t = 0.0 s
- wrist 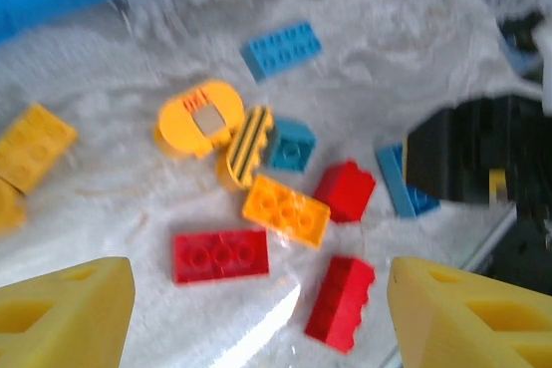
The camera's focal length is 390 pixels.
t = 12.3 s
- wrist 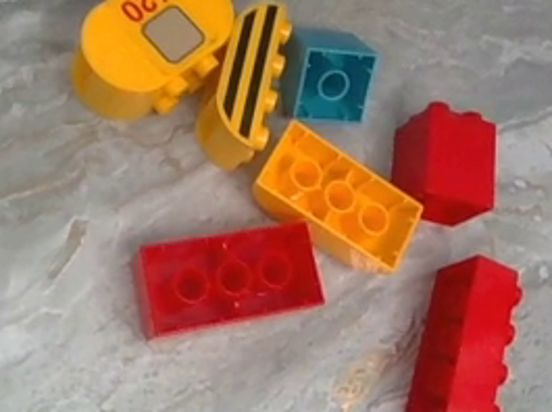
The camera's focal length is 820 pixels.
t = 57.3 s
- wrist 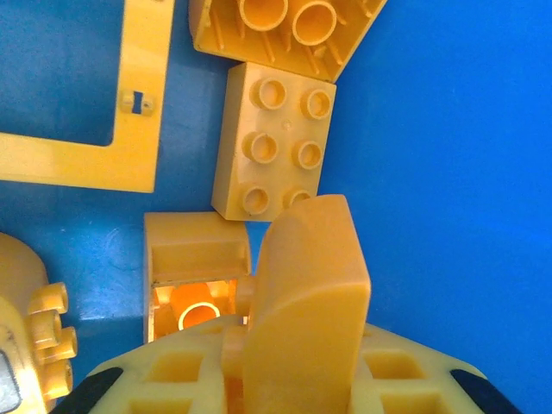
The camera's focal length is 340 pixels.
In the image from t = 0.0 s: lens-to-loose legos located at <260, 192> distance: 11.1 inches
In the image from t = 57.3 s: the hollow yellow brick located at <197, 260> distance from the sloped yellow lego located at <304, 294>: 2.4 inches
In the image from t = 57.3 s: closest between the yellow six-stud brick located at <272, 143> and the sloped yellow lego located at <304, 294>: The sloped yellow lego
